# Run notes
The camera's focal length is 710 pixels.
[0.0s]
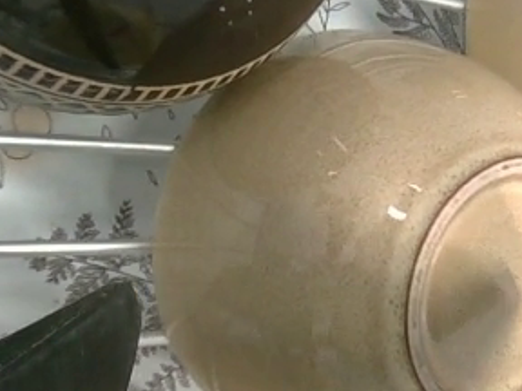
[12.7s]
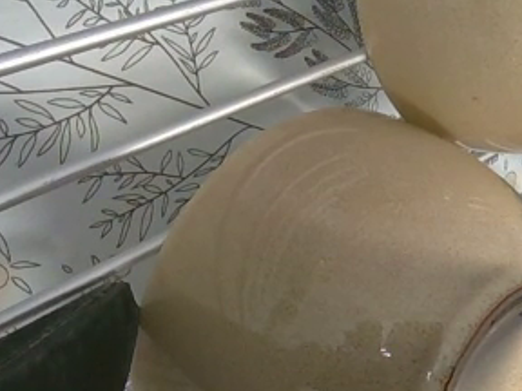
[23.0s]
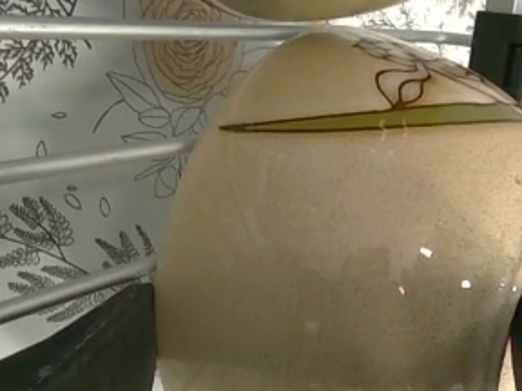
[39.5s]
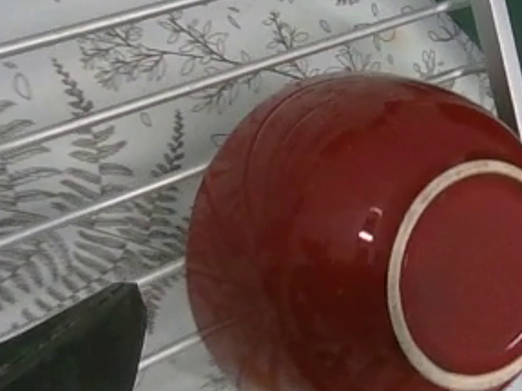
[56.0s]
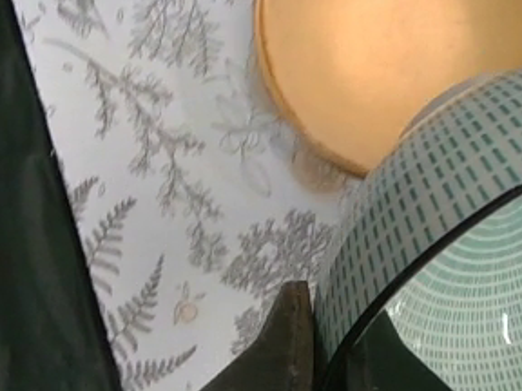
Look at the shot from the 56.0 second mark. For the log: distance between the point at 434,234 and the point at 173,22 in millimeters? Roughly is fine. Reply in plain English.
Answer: Estimated: 257 mm.
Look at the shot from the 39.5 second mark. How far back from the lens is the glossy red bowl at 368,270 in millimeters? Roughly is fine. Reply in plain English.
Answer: It's 163 mm away.
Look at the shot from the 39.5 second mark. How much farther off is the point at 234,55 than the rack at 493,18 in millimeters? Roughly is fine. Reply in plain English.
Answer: The point at 234,55 sits 37 mm further back.
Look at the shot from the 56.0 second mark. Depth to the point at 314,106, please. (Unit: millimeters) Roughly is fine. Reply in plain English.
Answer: About 263 mm from the camera.
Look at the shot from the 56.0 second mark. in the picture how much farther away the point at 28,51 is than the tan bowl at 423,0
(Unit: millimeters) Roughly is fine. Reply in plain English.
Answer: About 54 mm further away.
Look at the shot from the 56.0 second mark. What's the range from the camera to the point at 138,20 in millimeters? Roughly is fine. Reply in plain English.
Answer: Maybe 332 mm.
